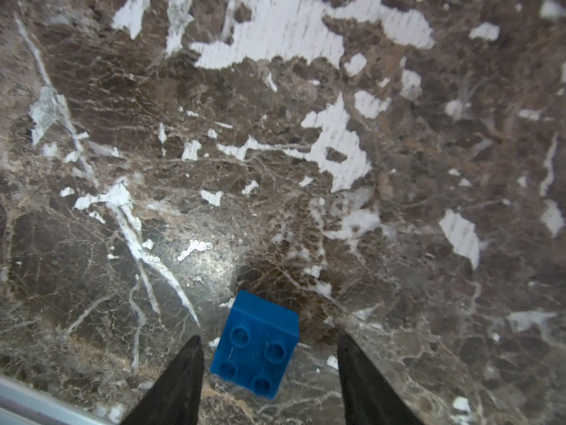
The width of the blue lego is 31 millimetres.
